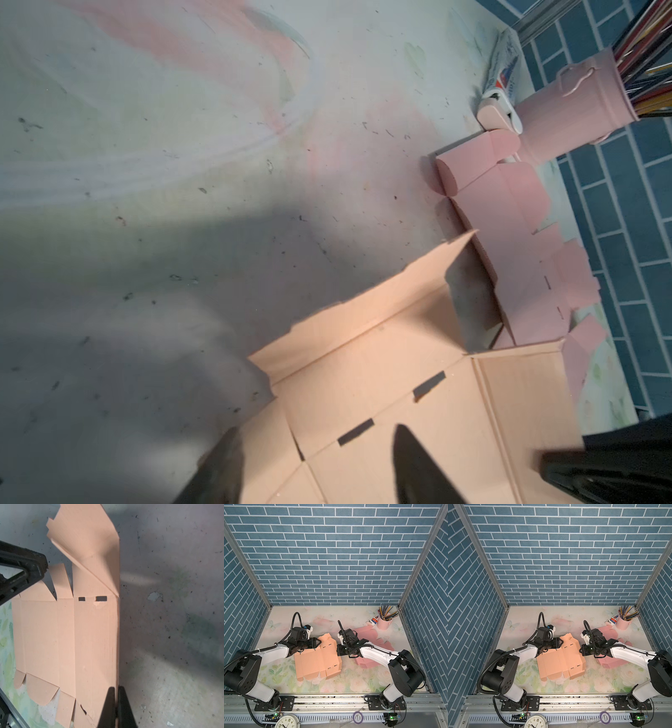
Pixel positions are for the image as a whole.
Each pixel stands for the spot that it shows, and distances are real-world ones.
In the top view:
est. distance the spot at <517, 95> to the spot at <588, 114> - 17.1 centimetres
point-to-point distance the spot at <31, 463>–the slotted panel near <403, 383> - 15.6 centimetres
the slotted panel near <403, 383> camera distance - 14.3 centimetres
distance from the spot at <491, 44> to the spot at <629, 266> - 45.5 centimetres
measured distance the spot at <91, 75> to the spot at <552, 386> - 27.2 centimetres
the spot at <588, 114> z distance from camera - 38.5 centimetres
the spot at <31, 463> depth - 9.0 centimetres
the spot at <552, 386> depth - 14.7 centimetres
